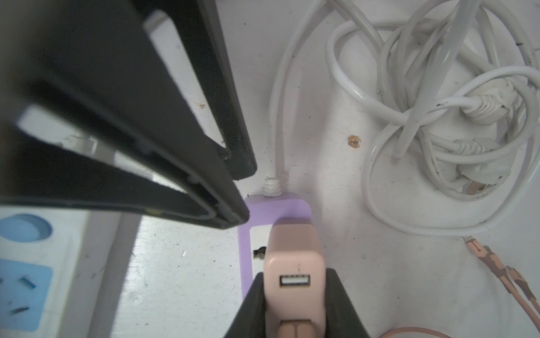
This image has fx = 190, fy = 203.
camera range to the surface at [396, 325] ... 0.172 meters
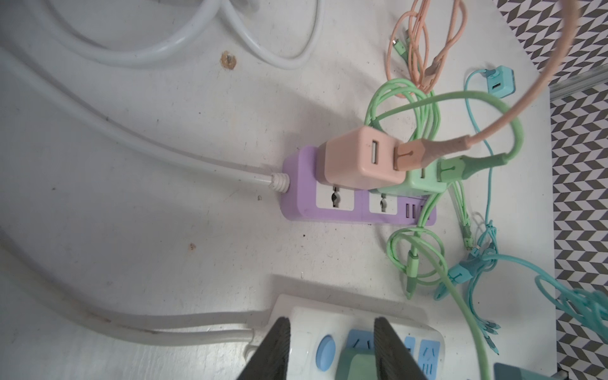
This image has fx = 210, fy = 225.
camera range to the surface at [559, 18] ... 0.453 meters
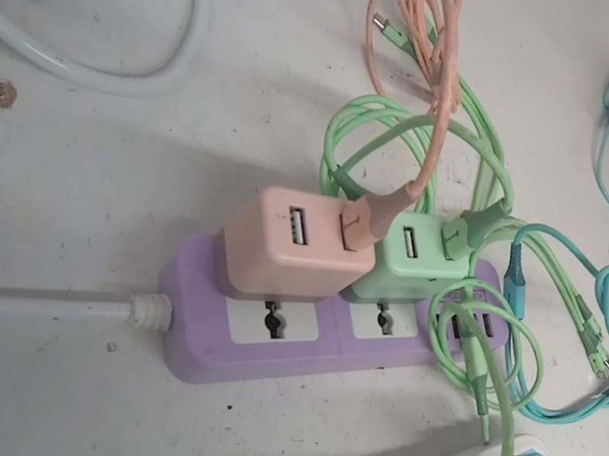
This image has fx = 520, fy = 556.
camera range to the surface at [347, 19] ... 0.353 meters
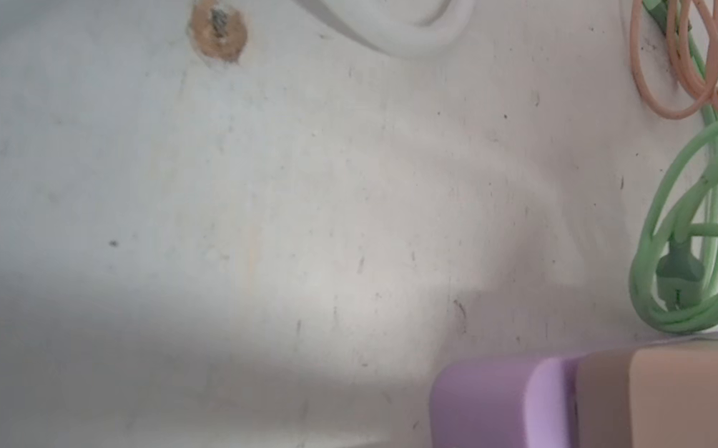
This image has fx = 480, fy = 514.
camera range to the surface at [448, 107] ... 0.132 meters
